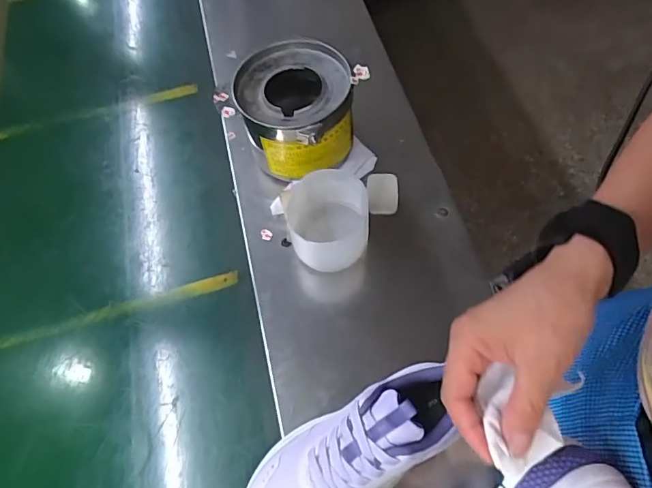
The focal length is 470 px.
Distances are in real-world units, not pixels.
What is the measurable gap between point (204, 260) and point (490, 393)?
418mm

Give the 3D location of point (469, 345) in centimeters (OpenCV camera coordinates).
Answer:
(8.5, 6.0, 27.7)

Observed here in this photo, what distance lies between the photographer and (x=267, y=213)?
1.981ft

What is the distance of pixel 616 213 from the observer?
0.922ft

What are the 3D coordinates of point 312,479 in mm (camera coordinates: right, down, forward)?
(-11, 200, 400)

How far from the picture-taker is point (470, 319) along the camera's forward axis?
0.931ft

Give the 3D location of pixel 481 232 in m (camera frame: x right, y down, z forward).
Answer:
(0.488, -0.035, 1.472)

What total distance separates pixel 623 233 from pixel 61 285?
0.629 m

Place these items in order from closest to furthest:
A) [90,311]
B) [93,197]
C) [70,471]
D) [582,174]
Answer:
1. [70,471]
2. [90,311]
3. [93,197]
4. [582,174]

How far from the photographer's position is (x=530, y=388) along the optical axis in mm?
261

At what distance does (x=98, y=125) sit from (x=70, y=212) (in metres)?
0.160

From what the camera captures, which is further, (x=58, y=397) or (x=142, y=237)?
(x=142, y=237)

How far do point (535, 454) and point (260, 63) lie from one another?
0.508 meters

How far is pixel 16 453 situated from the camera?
1.683 feet

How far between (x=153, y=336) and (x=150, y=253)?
11.7 cm

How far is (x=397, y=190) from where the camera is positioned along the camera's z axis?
601mm

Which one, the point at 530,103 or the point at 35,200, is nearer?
the point at 35,200

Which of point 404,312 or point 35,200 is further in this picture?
point 35,200

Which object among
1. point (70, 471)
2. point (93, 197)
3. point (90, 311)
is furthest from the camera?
point (93, 197)

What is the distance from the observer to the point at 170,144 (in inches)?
27.58

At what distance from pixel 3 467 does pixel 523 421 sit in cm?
53.8

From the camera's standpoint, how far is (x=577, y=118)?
1635mm

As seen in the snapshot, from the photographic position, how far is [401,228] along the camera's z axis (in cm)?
58.7
